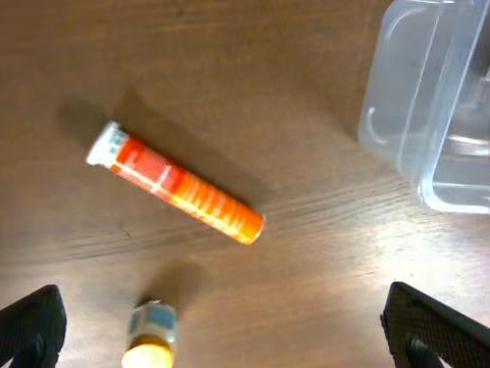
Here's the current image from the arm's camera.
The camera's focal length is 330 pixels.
The lateral shift required before the jaws line up with the container near (458, 127) is 19.3 cm to the right.
Laterally, the orange tube near (118, 152) lies away from the gripper tips by 7.5 cm to the left.
Looking down the gripper's axis, the fingertips are behind the container near (458, 127) by 19.7 cm.
